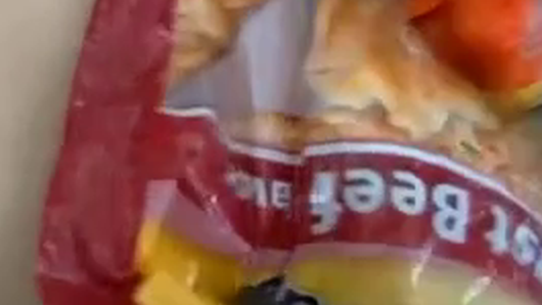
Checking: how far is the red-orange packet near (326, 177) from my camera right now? ~10.6 cm
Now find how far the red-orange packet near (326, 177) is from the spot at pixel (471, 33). ~5.6 cm
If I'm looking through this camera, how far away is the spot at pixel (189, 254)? ~8.5 cm
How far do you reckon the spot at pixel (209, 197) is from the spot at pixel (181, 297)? ~1.5 cm
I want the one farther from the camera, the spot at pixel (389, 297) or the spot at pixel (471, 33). the spot at pixel (471, 33)
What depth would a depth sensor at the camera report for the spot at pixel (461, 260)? ~10.7 cm
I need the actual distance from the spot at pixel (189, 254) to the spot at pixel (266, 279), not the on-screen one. ~1.7 cm
